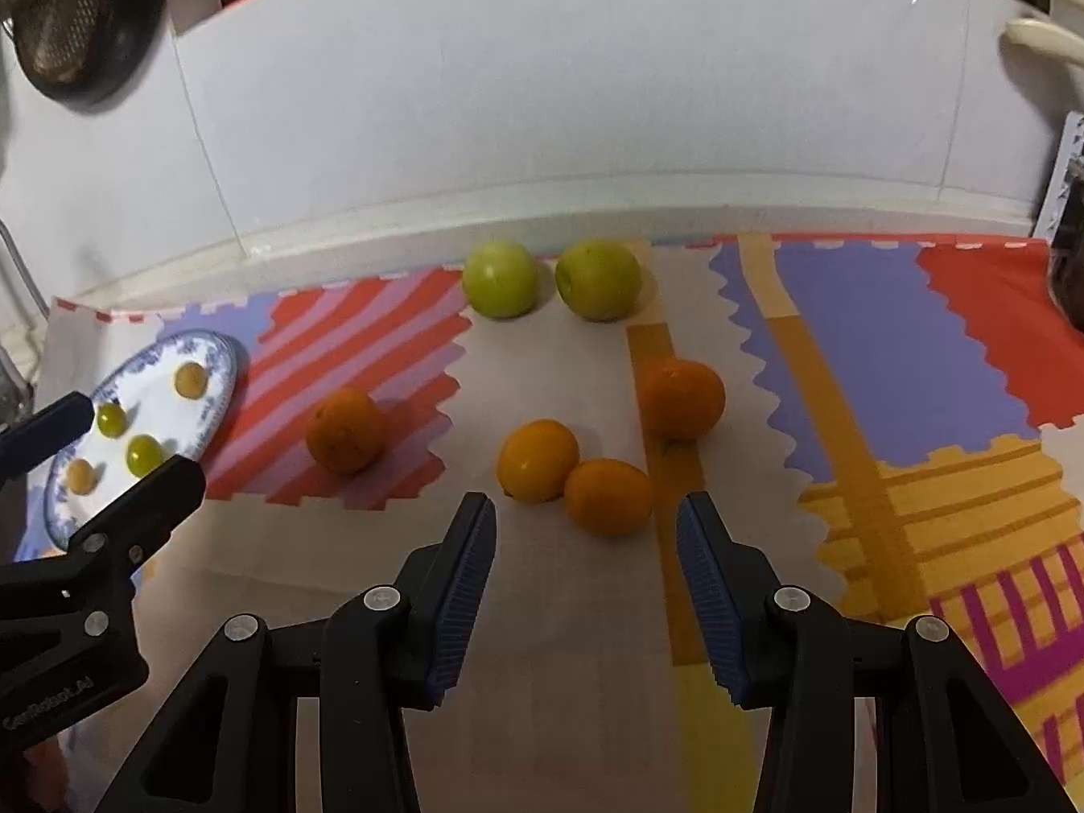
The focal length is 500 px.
Check whether the width of the smaller orange located at 679,393 is under 9.5 centimetres. Yes or no?
=> Yes.
Is the smaller orange located at 679,393 nearer the camera than the plate, or is it the reverse?
=> smaller orange
